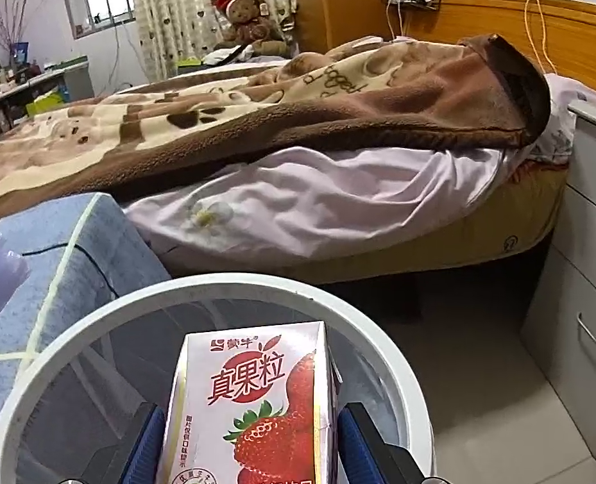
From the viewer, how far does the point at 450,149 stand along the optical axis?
622 mm

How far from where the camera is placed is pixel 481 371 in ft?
2.519

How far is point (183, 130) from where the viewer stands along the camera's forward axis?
844mm

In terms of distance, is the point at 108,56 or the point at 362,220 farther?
the point at 108,56

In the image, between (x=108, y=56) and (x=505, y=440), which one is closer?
(x=505, y=440)

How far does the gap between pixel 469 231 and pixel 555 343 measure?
1.087ft

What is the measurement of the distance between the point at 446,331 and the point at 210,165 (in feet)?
2.105

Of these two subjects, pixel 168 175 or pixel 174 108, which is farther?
pixel 174 108

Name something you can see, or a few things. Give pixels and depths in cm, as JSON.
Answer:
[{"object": "white bin", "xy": [391, 351], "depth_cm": 20.2}, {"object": "strawberry milk carton", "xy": [249, 427], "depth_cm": 9.8}]

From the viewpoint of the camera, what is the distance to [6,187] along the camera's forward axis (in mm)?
708

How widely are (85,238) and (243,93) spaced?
0.738m

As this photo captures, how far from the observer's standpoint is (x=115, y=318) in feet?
0.798

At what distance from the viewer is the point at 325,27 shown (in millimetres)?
1813

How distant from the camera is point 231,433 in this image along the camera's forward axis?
0.316 ft

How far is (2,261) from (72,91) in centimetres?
252.7

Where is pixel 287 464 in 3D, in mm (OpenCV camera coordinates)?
(-1, 55, 87)

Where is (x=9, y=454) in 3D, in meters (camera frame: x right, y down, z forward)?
(-0.156, 0.110, 0.148)

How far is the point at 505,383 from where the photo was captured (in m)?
0.734
